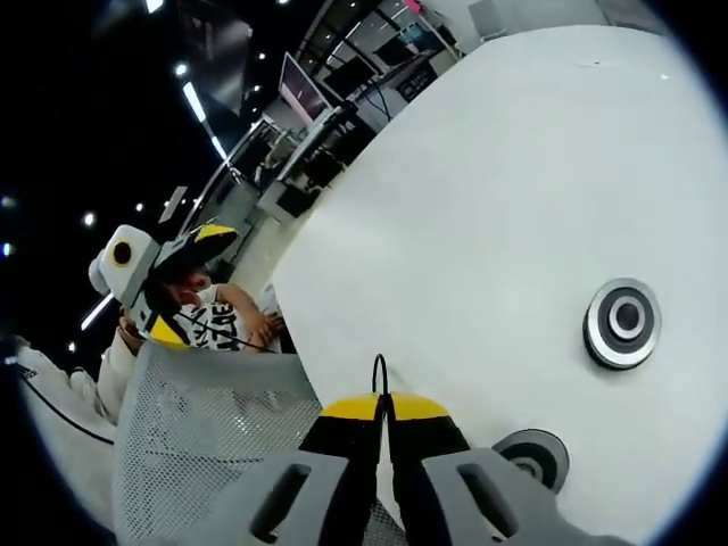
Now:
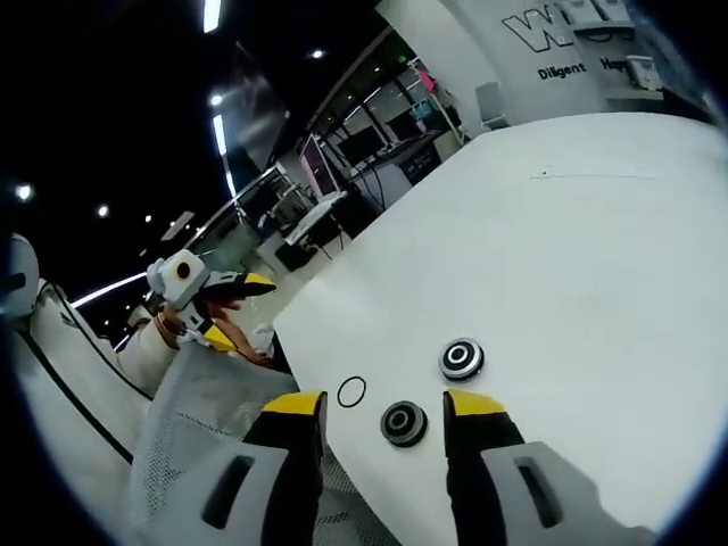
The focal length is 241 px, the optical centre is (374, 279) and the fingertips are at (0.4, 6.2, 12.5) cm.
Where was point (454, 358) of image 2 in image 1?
[619, 329]
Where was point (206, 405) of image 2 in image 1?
[180, 424]
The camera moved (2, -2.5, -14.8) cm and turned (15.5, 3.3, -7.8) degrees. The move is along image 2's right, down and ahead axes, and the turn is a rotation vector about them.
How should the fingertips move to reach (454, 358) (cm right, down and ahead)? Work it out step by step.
Match in image 1: (619, 329)
Lens distortion: too large to triangulate
Depth ≈ 20.4 cm
Right of the camera ≈ 7.4 cm
Down from the camera ≈ 7.3 cm
Offset = (right, down, depth) - fingertips = (7.4, 7.3, 20.4) - (0.4, 6.2, 12.5) = (7.0, 1.1, 7.9) cm
Would closing now pinch that exact spot? no
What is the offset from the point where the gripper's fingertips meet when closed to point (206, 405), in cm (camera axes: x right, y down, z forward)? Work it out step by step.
Match in image 1: (180, 424)
Lens distortion: too large to triangulate
Depth ≈ 21.8 cm
Right of the camera ≈ -21.1 cm
Down from the camera ≈ 15.9 cm
Offset = (right, down, depth) - fingertips = (-21.1, 15.9, 21.8) - (0.4, 6.2, 12.5) = (-21.5, 9.7, 9.3) cm
Would closing now pinch that exact spot? no
